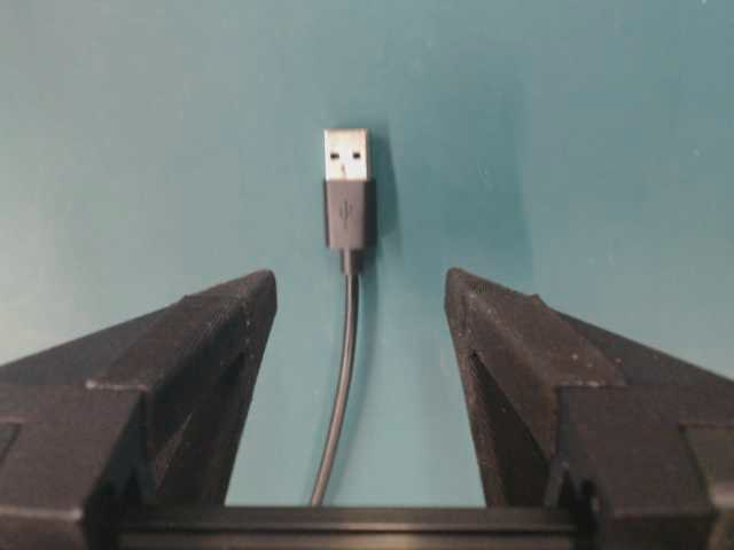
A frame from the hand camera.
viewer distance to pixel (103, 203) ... 8.3 inches
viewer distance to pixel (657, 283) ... 7.4 inches
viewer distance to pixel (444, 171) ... 7.6 inches
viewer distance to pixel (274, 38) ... 7.5 inches
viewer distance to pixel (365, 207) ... 7.6 inches
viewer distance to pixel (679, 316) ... 7.5 inches
